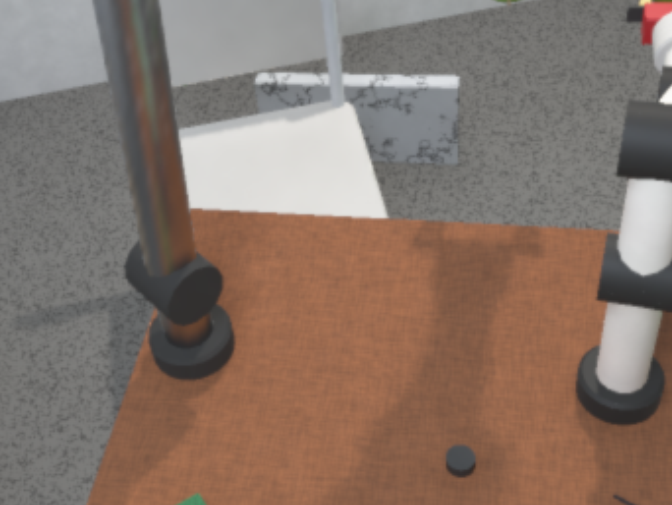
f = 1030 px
distance from camera to point column 224, row 360?
=> Point column 224, row 360 appears at a camera distance of 3.7 feet.
please estimate depth for point column 109, row 199
=> Relative to the camera, point column 109, row 199 sits at a depth of 8.8 feet.
What's the camera's distance to point column 525, row 152?
=> The distance between the lens and point column 525, row 152 is 8.8 feet.
Distance between point column 525, row 152 and point column 63, row 484 please
=> The segment joining point column 525, row 152 and point column 63, row 484 has a length of 4.6 feet.
How much larger is the depth of point column 63, row 484 than that of point column 380, row 297?
=> Taking point column 380, row 297 as the reference, point column 63, row 484 is farther away by 3.1 feet.
